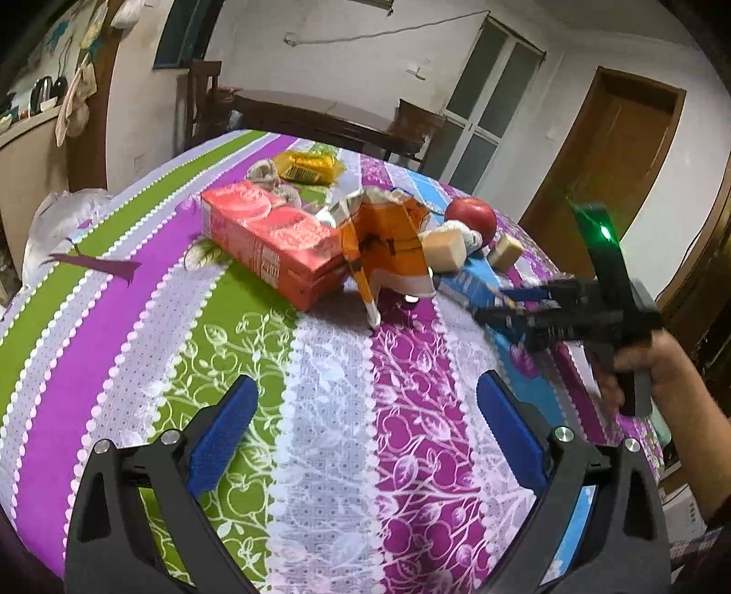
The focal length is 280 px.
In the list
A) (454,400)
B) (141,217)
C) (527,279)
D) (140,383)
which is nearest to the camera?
(140,383)

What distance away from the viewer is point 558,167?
5.371 ft

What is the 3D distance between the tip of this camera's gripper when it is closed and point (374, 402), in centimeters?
3.5

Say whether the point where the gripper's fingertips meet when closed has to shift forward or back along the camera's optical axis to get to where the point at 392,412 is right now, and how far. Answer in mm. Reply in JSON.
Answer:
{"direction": "forward", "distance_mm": 24}

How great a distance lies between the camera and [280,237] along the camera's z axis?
0.580 feet

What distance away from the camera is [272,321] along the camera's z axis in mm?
174

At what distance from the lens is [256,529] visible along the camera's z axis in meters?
0.084

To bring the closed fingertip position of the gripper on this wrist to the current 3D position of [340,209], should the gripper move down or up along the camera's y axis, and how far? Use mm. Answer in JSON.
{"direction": "up", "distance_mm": 94}

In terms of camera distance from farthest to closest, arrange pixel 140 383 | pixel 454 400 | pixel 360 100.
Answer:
pixel 360 100 → pixel 454 400 → pixel 140 383

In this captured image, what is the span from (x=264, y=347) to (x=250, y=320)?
0.074 feet

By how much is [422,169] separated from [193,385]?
254.2 cm

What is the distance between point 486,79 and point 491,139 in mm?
602

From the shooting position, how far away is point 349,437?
0.442ft

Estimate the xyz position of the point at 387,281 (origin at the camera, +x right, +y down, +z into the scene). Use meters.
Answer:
(0.014, -0.015, 0.211)

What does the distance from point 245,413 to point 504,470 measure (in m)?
0.159

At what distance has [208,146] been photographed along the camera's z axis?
388 millimetres

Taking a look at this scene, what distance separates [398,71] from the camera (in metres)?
1.683

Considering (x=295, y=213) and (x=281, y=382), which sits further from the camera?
(x=295, y=213)

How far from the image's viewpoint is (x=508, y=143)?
6.858 ft

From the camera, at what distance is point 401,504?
11.3 centimetres

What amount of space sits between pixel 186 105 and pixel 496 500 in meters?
2.174

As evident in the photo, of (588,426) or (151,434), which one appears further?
(588,426)

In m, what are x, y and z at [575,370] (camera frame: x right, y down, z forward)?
(0.243, 0.081, 0.257)

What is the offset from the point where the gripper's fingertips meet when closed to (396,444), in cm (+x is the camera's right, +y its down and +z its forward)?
(1.6, 4.3, 0.9)

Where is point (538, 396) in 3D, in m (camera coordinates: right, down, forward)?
(0.151, 0.084, 0.205)

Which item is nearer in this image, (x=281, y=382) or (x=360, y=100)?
(x=281, y=382)

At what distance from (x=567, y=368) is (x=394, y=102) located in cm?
236.0
